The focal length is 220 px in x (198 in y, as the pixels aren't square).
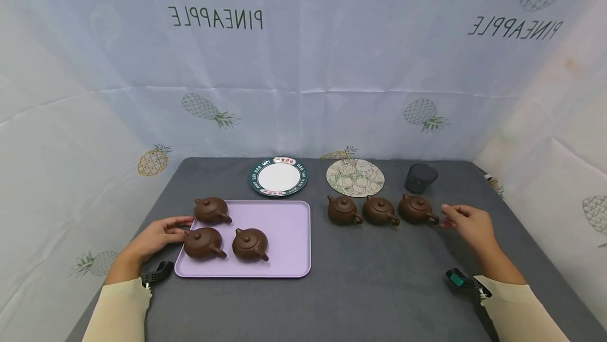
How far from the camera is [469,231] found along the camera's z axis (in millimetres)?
432

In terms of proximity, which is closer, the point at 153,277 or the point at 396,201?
the point at 153,277

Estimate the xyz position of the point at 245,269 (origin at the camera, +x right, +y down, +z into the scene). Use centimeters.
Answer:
(-13.0, 24.3, 48.6)

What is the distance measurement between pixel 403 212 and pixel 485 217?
169 millimetres

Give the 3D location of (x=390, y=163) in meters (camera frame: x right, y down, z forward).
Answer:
(0.303, -0.029, 0.767)

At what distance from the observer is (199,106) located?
60.8 centimetres

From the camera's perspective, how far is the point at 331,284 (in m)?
0.470

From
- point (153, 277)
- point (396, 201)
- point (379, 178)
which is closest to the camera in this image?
point (153, 277)

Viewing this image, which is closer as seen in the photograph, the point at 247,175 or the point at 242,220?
the point at 242,220

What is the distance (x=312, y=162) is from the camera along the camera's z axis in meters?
0.756

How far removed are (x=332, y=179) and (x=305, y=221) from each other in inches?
7.46

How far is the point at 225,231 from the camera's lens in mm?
557

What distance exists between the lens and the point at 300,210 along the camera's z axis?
0.587 meters

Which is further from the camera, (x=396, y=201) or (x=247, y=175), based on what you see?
(x=247, y=175)

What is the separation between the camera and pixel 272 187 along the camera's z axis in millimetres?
667

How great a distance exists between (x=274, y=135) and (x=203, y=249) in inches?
15.56

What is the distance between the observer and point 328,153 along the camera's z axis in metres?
0.751

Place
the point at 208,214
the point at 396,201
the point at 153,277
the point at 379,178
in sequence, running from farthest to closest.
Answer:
the point at 379,178, the point at 396,201, the point at 208,214, the point at 153,277

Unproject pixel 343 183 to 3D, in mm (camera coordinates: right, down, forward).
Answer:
(123, 45, 679)

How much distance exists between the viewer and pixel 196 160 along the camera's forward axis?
30.71 inches

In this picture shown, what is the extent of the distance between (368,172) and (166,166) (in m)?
0.698

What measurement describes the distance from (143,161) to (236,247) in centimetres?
48.0

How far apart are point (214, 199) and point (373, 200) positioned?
416 millimetres
